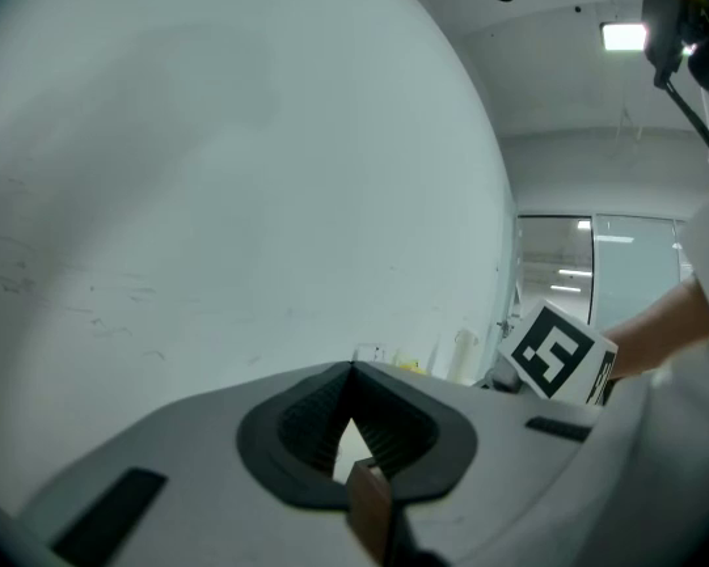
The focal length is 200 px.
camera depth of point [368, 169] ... 35.5 cm
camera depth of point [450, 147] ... 57.9 cm
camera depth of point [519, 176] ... 159.8 cm
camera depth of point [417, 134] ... 44.7 cm
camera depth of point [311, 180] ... 28.1 cm
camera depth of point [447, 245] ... 61.2 cm
